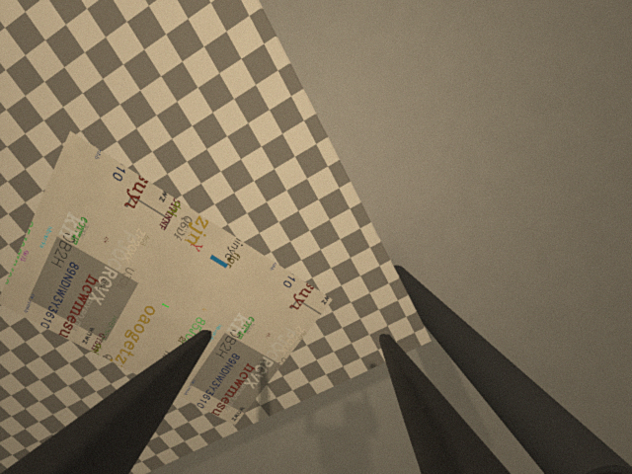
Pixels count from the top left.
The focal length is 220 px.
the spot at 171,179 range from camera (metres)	0.208
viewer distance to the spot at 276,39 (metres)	0.184
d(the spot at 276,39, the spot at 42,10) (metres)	0.193
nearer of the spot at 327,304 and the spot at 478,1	spot at 327,304
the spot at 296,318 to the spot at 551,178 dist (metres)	1.221
